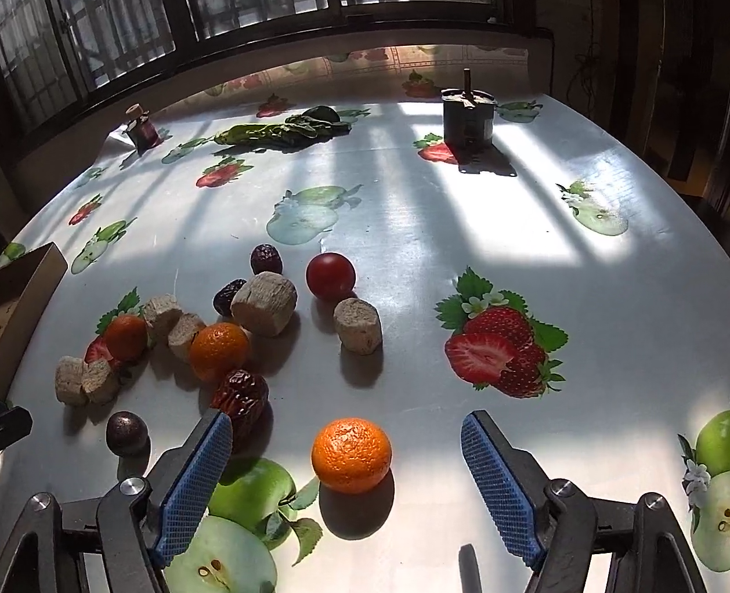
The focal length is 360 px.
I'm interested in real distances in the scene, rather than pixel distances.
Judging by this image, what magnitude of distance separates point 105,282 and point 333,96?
48.8 centimetres

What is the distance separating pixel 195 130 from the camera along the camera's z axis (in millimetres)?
580

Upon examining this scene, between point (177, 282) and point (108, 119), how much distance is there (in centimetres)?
150.6

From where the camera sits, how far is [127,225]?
1.136 ft

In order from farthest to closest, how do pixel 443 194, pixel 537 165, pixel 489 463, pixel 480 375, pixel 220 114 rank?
pixel 220 114
pixel 537 165
pixel 443 194
pixel 480 375
pixel 489 463

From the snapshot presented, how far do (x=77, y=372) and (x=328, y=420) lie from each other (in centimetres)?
17.7

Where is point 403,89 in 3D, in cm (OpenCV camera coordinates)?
(7.0, -36.0, 54.4)

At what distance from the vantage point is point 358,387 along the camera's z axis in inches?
7.11

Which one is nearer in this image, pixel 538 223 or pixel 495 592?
pixel 495 592

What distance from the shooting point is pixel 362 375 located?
18.5cm

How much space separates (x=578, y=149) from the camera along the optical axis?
1.066 feet

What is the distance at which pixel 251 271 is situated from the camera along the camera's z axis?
25.5 cm

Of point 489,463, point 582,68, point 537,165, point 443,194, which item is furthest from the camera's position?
point 582,68

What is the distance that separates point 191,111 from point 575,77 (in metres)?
1.309

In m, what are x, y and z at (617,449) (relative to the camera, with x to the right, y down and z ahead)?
(0.129, 0.074, 0.134)

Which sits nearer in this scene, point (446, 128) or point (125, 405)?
point (125, 405)

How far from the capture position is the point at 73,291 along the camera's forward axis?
0.911 ft

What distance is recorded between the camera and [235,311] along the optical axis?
19.7 centimetres

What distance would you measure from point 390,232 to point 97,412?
25.0cm

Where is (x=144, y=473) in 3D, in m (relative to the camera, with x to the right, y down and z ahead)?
(-0.120, 0.096, 0.150)

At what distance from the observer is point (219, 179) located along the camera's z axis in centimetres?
38.3

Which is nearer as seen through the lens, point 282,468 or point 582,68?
point 282,468
